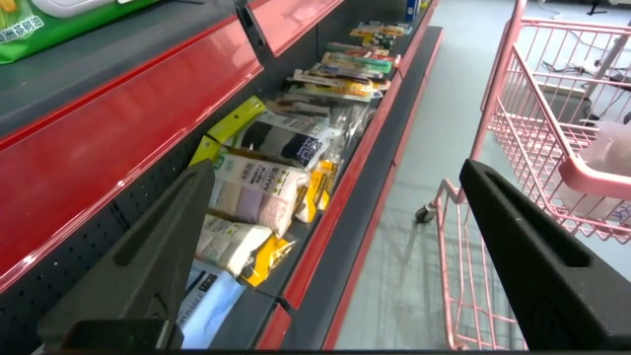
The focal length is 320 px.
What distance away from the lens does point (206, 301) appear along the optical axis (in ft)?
1.52

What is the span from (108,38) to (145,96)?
0.141ft

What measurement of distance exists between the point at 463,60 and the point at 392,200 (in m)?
1.39

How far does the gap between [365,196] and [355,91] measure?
389 mm

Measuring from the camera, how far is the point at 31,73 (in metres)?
0.15

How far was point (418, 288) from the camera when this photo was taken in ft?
3.50

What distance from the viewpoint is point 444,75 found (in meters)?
1.99

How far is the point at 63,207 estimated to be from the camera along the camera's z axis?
0.435 feet

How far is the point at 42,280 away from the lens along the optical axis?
0.44 metres

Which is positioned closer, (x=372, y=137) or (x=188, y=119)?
(x=188, y=119)

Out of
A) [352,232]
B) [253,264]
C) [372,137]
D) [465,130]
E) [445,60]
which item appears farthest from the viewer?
[445,60]

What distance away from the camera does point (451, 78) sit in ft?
6.49

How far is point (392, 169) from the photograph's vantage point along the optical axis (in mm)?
1274

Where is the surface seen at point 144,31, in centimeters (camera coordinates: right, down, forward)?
(-9.2, -8.4, 17.5)

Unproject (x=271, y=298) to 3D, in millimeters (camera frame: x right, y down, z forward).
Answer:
(-67, 176, 510)

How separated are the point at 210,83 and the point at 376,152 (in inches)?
45.58

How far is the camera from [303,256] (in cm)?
56.3

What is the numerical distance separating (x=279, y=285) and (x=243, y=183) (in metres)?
0.19

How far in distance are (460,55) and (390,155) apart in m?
1.35

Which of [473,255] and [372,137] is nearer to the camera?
[372,137]

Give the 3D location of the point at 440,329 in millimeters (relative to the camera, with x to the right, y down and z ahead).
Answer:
(378, 434, 983)

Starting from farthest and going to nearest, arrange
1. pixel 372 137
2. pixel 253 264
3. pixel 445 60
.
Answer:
pixel 445 60, pixel 372 137, pixel 253 264

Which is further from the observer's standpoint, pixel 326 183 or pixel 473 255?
pixel 473 255
